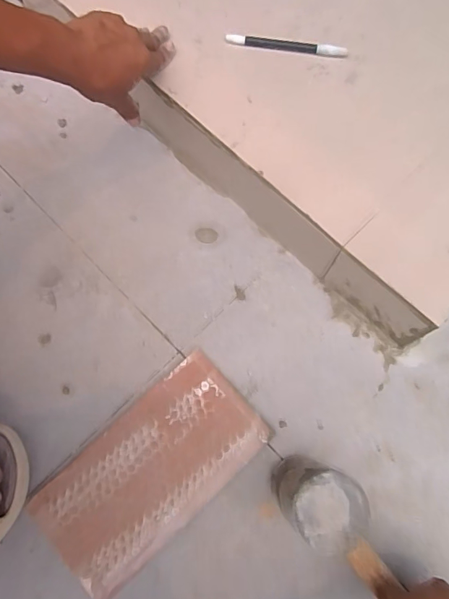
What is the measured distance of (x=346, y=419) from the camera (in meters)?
0.481

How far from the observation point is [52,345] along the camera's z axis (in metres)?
0.514

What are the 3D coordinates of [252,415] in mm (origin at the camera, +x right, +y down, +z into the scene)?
(31, 129, 473)

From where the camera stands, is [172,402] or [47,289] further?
[47,289]

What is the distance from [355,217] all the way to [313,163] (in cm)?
7.7

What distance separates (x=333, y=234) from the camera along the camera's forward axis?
446 mm

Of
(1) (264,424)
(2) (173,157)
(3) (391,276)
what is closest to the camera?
(3) (391,276)

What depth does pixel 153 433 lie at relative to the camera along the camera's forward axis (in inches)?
18.57

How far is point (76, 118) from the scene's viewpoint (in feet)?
1.976

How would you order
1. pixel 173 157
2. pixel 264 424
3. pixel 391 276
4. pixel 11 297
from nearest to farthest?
pixel 391 276 < pixel 264 424 < pixel 11 297 < pixel 173 157

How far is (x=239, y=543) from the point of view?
0.450 m

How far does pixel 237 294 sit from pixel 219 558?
29.2 cm

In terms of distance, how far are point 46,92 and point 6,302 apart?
1.029ft

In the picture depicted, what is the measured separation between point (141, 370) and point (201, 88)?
1.116ft

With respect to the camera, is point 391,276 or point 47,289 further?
point 47,289

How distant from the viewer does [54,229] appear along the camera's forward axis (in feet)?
1.833

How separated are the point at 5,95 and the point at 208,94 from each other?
1.082ft

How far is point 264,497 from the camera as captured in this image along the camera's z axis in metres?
0.459

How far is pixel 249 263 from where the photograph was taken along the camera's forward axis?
0.540m

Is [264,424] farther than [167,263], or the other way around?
[167,263]

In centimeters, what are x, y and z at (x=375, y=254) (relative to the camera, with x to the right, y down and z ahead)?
(15.5, -4.6, 43.6)

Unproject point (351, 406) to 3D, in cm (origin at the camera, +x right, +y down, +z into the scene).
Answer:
(14.5, 12.3, 48.5)

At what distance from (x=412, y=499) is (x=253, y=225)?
36.5 cm
